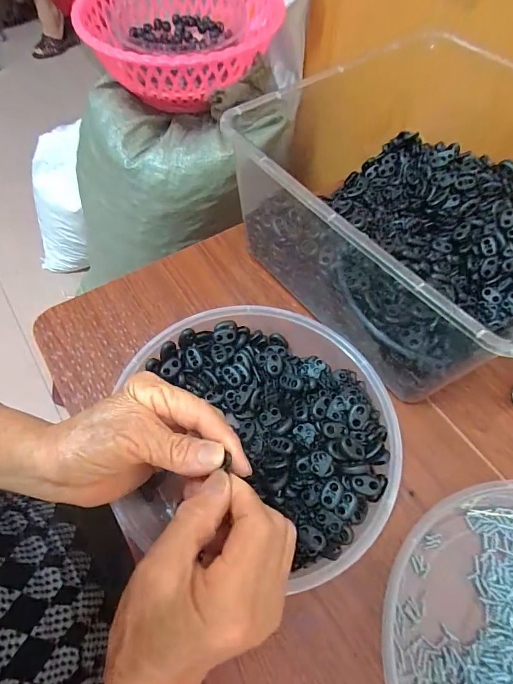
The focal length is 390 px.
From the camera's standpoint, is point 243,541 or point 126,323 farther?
point 126,323

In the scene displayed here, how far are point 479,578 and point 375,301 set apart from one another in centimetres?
21.9

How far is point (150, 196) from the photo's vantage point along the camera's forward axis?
2.002 feet

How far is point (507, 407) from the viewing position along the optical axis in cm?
36.3

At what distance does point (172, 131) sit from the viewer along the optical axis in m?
0.612

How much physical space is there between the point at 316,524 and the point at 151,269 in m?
0.302

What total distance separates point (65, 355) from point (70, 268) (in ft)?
2.615

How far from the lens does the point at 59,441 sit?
212mm

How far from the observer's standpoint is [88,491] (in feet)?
0.723

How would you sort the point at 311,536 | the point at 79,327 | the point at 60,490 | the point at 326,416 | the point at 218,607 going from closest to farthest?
the point at 218,607 < the point at 60,490 < the point at 311,536 < the point at 326,416 < the point at 79,327

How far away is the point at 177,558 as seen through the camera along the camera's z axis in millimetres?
177

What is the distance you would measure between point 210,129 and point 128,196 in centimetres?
16.5

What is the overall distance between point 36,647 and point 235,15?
92.3 centimetres

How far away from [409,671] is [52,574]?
0.871ft

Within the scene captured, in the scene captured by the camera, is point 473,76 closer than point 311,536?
No

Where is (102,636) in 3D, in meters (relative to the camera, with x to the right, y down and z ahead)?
(-0.125, 0.240, 0.296)

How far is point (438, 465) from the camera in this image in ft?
1.102

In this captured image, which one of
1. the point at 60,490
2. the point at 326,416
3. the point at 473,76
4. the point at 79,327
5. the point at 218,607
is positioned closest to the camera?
the point at 218,607

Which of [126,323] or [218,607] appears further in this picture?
[126,323]

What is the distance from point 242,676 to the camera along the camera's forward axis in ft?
0.810

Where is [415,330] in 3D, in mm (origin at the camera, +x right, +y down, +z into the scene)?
(124, -8, 312)

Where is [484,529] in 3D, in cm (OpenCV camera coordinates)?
(17.7, 14.7, 30.7)

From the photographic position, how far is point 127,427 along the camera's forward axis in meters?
0.213
